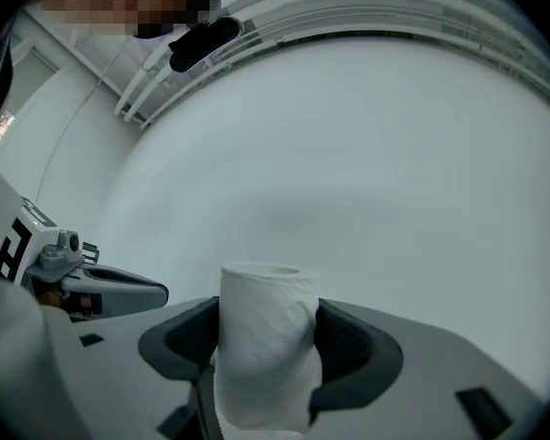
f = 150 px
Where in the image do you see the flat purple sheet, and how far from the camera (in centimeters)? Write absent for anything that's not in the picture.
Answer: absent
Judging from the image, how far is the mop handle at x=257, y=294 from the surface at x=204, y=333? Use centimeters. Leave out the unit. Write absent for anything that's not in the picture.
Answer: absent
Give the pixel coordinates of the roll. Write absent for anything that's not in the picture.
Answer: x=266, y=351
